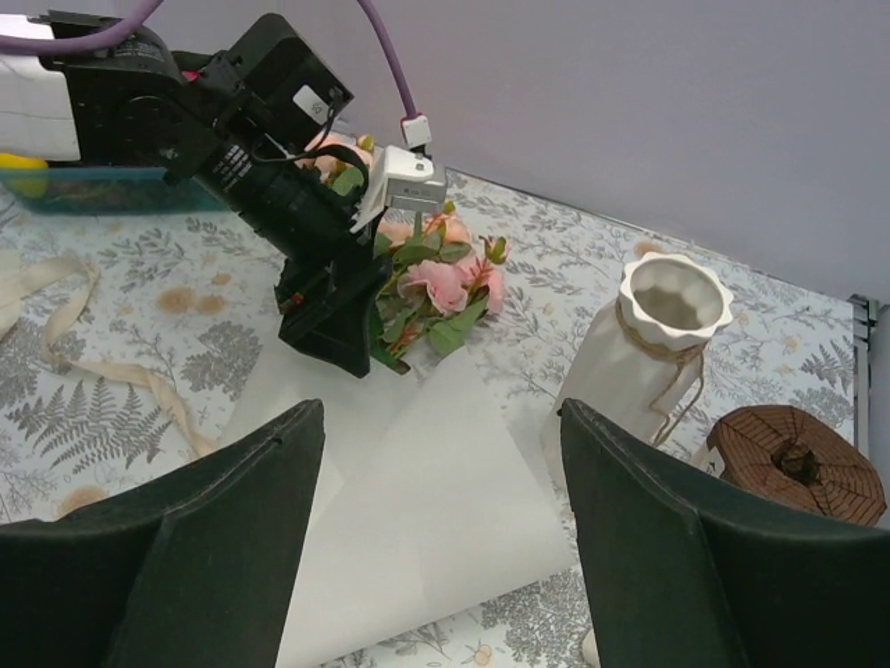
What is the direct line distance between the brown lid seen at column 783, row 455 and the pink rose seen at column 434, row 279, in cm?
34.3
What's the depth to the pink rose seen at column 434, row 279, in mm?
561
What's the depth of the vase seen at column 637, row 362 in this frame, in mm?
345
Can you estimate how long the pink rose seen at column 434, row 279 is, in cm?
6.7
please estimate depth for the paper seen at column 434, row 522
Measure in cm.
48.1
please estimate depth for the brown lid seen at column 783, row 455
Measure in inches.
16.5
